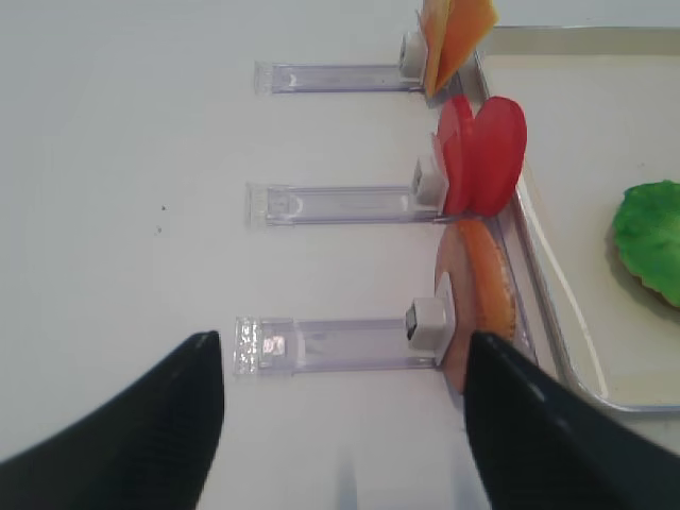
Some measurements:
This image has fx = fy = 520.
| measured fingertip distance to the tomato slice @ 499,133 (centimeters) | 25 |
